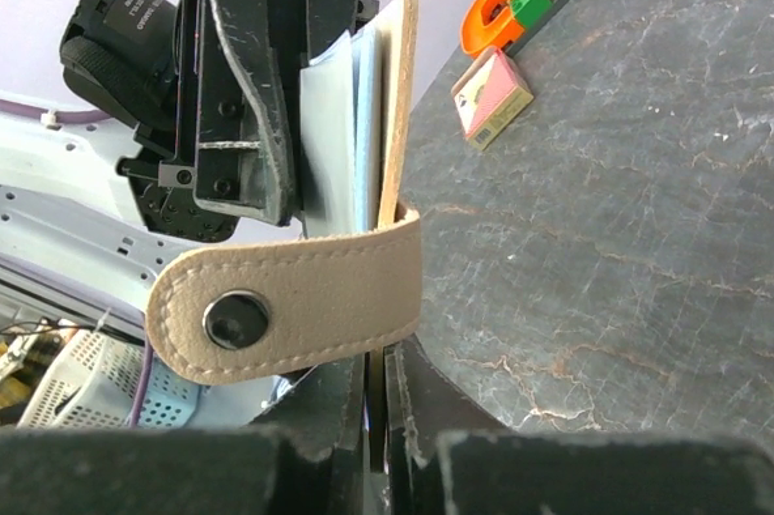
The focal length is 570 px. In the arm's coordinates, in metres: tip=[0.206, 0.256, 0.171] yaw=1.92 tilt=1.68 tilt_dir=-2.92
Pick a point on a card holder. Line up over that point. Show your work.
Card holder: at (269, 309)
Spot straight below the gripper: (707, 508)
Offset right in the picture ≈ 0.027 m (as if seen from straight overhead; perspective puts the point's pixel left of the landing spot)
Offset up in the picture ≈ -0.040 m (as if seen from straight overhead; perspective puts the point's pixel above the landing spot)
Picture right, in the arm's axes = (cos(yaw), sin(yaw)) = (cos(1.92), sin(1.92)) = (-0.342, 0.940)
Picture up, in the arm's axes = (-sin(yaw), cos(yaw)) = (-0.940, -0.342)
Move = offset right × picture right + offset up × picture up = 0.027 × (-0.342, 0.940) + (-0.040) × (-0.940, -0.342) = (0.028, 0.039) m
Goal = tip + move = (0.206, 0.256) + (0.028, 0.039) = (0.234, 0.295) m
Distance to move = √(0.028² + 0.039²) = 0.048 m
Lined up to begin with (within 0.02 m)? 0.048 ≥ 0.02, so no
